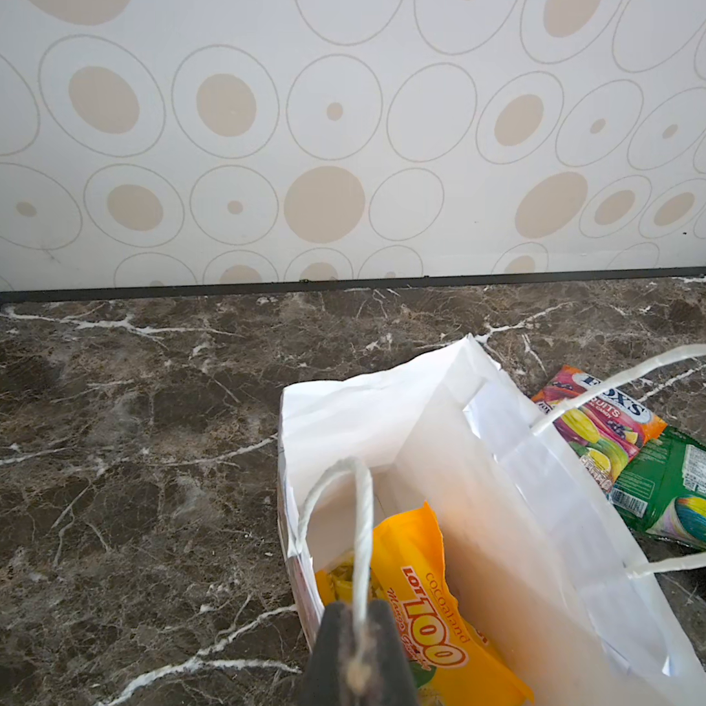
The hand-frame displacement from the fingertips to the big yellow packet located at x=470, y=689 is 7.6 cm right, 20.5 cm down and 10.3 cm forward.
